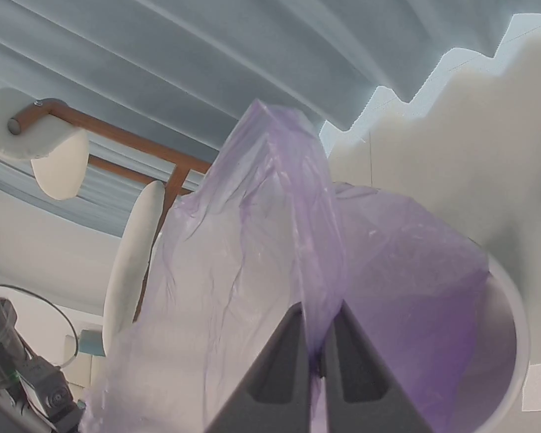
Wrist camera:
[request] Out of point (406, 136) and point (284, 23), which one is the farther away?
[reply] point (406, 136)
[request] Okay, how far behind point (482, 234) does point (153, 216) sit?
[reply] 5.5 inches
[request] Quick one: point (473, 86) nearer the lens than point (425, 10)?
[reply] no
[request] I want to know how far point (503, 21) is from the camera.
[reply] 9.8 inches
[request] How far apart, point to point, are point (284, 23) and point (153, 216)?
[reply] 17.5 inches
